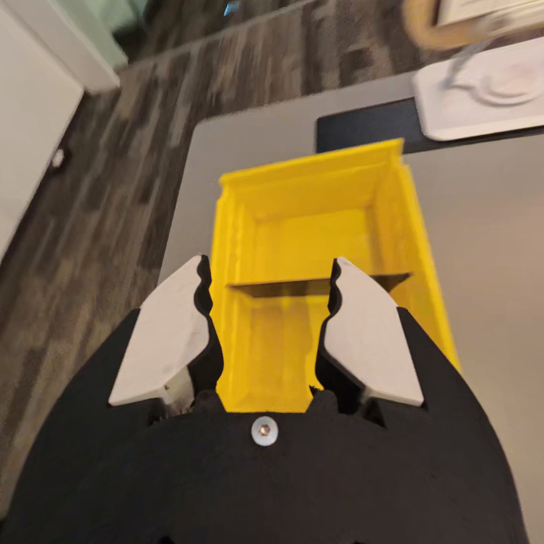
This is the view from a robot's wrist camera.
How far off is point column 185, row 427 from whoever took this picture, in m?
0.051 meters, roughly.

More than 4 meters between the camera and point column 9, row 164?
No

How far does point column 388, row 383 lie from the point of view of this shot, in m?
Roughly 0.063 meters.

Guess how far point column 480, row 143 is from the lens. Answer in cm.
Approximately 32.2 centimeters.

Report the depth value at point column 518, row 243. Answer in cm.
Its depth is about 27.1 centimeters.

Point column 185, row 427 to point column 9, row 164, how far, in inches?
It's about 114.0 inches.

